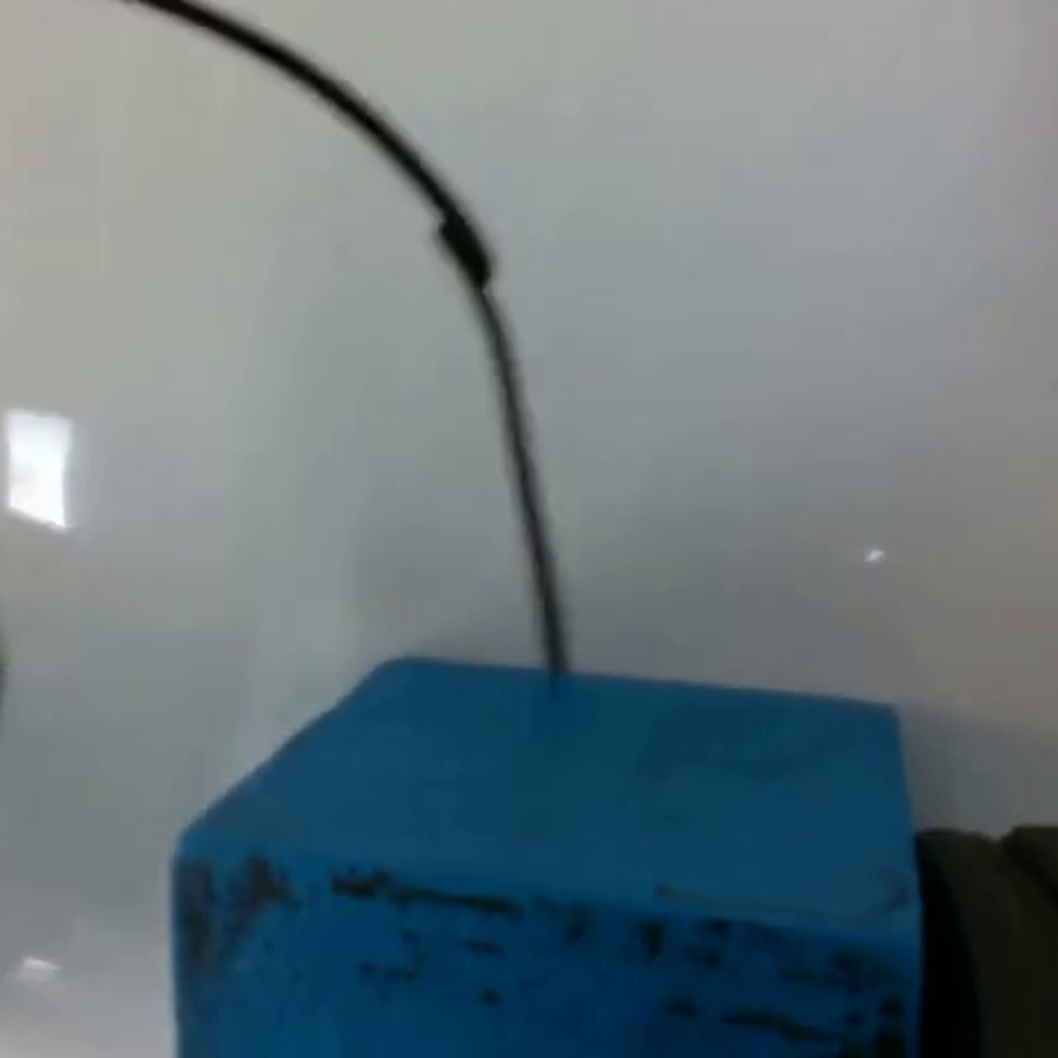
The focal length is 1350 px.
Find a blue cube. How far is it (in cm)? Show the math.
Pixel: (505, 863)
Opposite edges: (176, 859), (912, 859)
Apparent size = 912 - 176 = 736 px
Actual size ≈ 5.3 cm
Depth = focal length × actual size / apparent size = 1350 × 5.3 / 736 = 9.7 cm
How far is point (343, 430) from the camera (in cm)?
14.1
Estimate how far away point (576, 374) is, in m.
0.13
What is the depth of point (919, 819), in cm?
13.2
